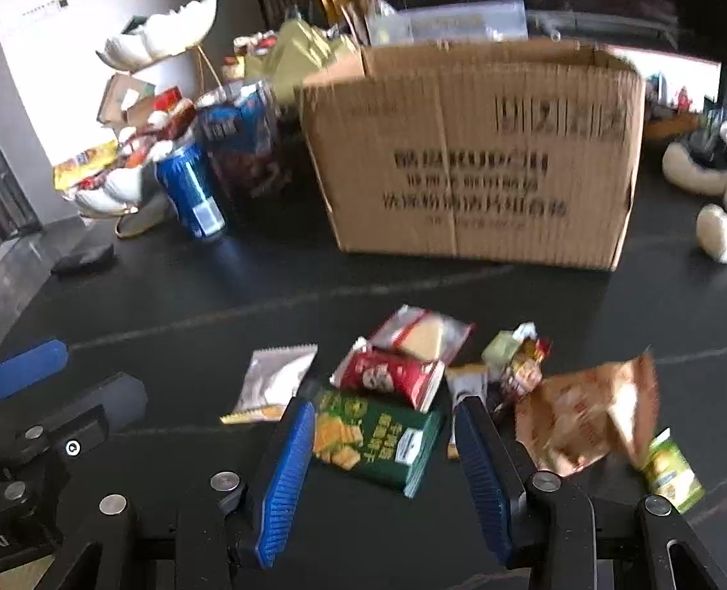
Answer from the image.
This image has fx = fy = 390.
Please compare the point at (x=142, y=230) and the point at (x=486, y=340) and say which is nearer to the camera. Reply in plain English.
Should be the point at (x=486, y=340).
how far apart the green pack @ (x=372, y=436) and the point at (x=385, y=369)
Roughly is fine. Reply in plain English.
About 4 cm, straight-line.
